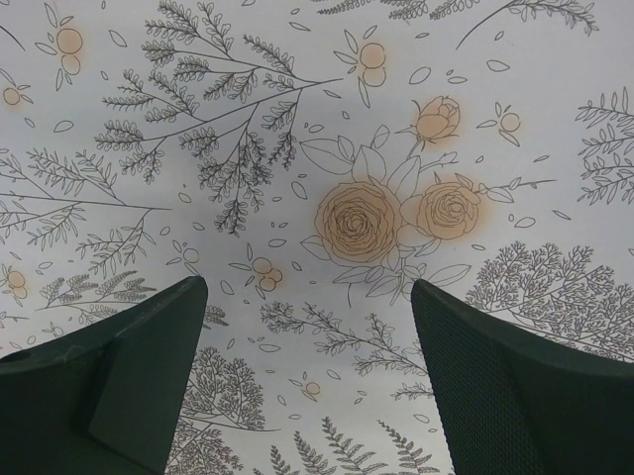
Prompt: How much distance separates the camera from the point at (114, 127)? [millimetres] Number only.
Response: 185

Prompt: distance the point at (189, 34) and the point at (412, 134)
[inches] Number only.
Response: 4.2

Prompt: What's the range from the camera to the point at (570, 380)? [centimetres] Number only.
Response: 5.8

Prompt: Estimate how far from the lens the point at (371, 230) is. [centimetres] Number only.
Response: 18.0

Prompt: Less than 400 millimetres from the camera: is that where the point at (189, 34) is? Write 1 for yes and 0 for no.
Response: 1

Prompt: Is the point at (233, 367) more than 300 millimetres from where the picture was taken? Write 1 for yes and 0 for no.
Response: 0

